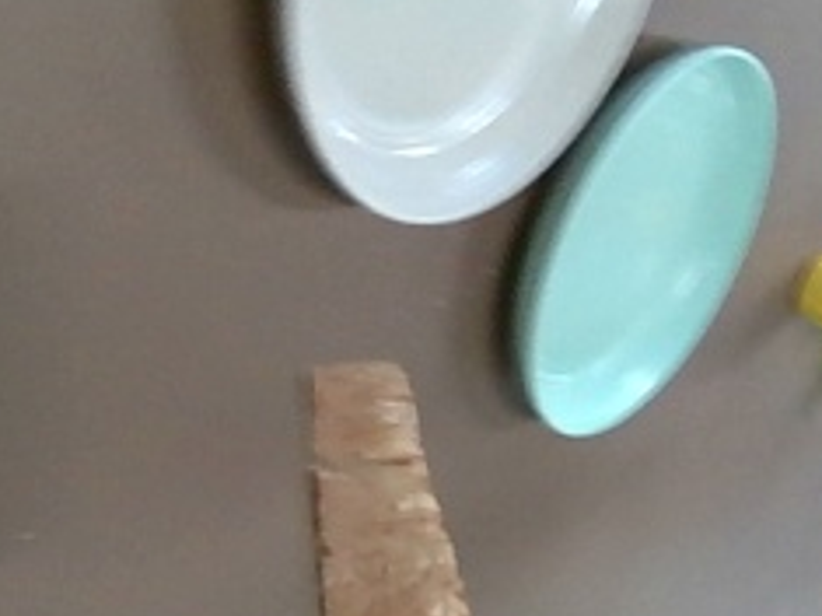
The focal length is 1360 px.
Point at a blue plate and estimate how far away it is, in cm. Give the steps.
Pixel: (648, 211)
Opposite edges: (548, 421), (734, 49)
Size in pixels = sqrt((734 - 548)^2 + (421 - 49)^2) = 416 px
Real size: about 19.6 cm
Distance = focal length * real size / size in pixels = 1360 * 19.6 / 416 = 64.1 cm
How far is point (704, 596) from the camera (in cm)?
112.4
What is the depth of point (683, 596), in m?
1.07
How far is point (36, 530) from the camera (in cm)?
44.4
